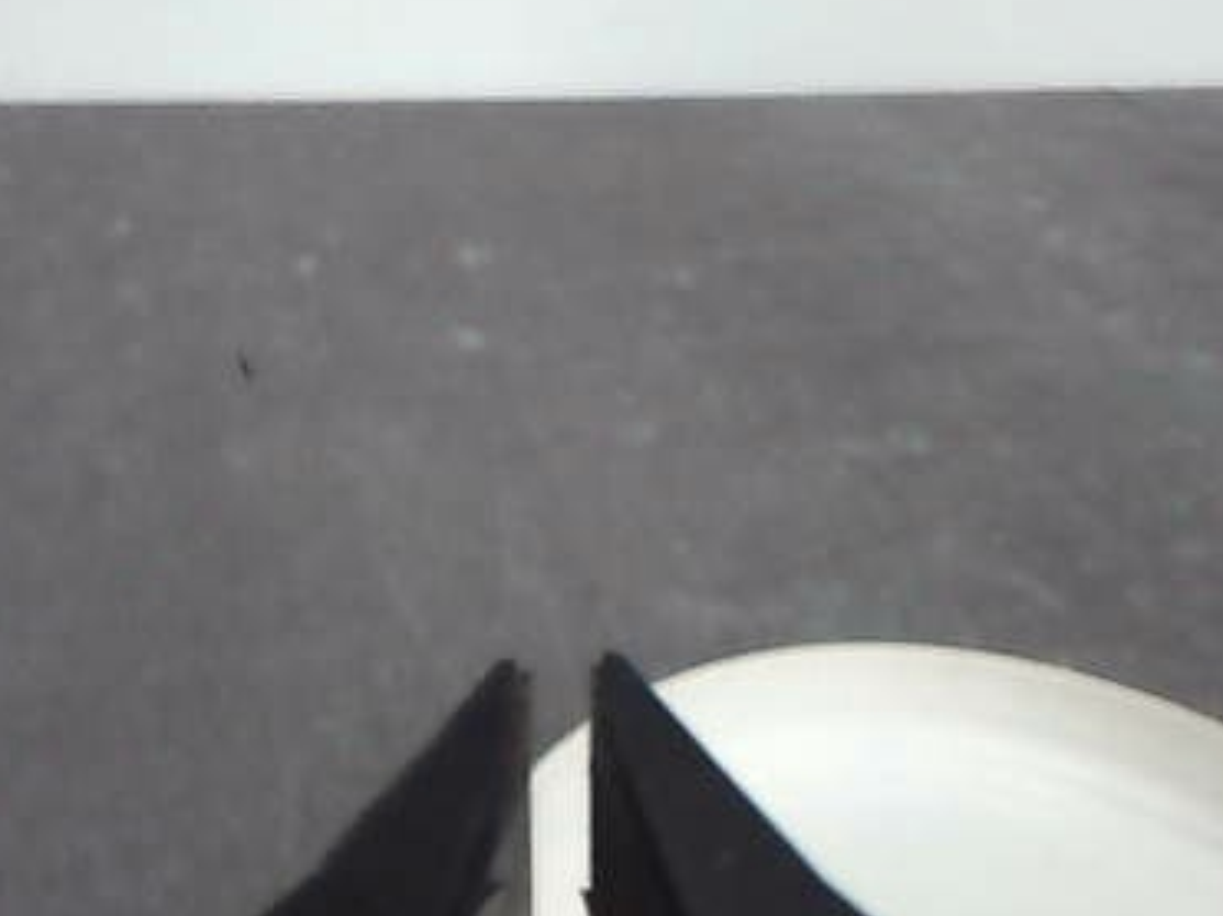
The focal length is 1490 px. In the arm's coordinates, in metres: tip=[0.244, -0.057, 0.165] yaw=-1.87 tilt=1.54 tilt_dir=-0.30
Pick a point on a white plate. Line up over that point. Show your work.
White plate: at (1165, 901)
Going straight down, the gripper lands: below the picture
Offset right in the picture ≈ 0.125 m
Offset up in the picture ≈ 0.133 m
Picture right, in the arm's axes = (cos(yaw), sin(yaw)) = (cos(-1.87), sin(-1.87)) = (-0.295, -0.956)
Picture up, in the arm's axes = (-sin(yaw), cos(yaw)) = (0.956, -0.295)
Move = offset right × picture right + offset up × picture up = 0.125 × (-0.295, -0.956) + 0.133 × (0.956, -0.295) = (0.090, -0.159) m
Goal = tip + move = (0.244, -0.057) + (0.090, -0.159) = (0.334, -0.216) m
Distance to move = √(0.090² + (-0.159)²) = 0.183 m
Lined up already (within 0.02 m)? 0.183 ≥ 0.02, so no
